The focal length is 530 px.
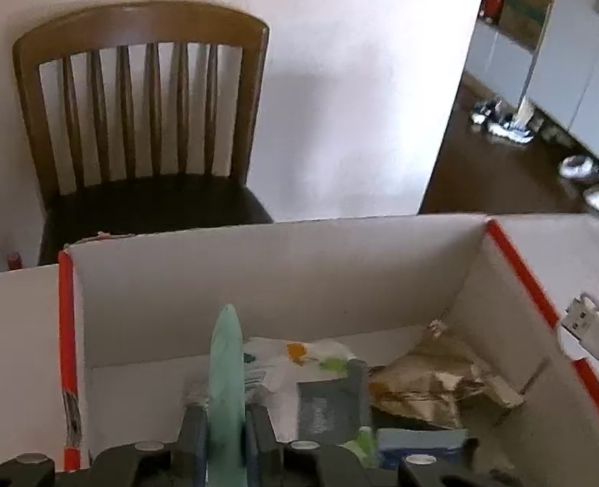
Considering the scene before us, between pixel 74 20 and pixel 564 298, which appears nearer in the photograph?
pixel 564 298

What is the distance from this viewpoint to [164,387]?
0.334 meters

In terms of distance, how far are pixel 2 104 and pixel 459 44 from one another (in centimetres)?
101.2

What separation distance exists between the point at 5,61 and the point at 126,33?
0.748 ft

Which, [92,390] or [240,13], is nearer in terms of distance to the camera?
[92,390]

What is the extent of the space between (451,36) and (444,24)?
41 mm

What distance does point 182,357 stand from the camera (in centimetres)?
35.2

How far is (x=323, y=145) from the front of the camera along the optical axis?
1249 mm

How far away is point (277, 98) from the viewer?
44.00 inches

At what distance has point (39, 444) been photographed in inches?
11.23

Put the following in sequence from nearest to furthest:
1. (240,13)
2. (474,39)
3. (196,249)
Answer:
(196,249) → (240,13) → (474,39)

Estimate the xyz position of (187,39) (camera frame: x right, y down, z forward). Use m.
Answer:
(-0.190, -0.371, 0.902)

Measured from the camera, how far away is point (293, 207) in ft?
4.413

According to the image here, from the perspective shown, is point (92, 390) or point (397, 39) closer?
point (92, 390)

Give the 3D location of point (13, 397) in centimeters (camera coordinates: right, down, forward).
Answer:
(-18.7, 10.0, 30.6)

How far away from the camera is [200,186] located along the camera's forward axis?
1.062 meters

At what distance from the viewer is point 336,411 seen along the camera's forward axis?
275mm

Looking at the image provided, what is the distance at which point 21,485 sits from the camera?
0.072 meters

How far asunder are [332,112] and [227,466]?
113.2 centimetres

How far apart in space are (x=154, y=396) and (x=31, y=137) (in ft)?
2.383

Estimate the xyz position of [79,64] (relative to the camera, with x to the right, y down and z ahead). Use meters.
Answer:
(-0.384, -0.330, 0.869)

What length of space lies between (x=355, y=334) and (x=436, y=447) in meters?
0.133

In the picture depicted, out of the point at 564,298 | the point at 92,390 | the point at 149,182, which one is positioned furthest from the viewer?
the point at 149,182
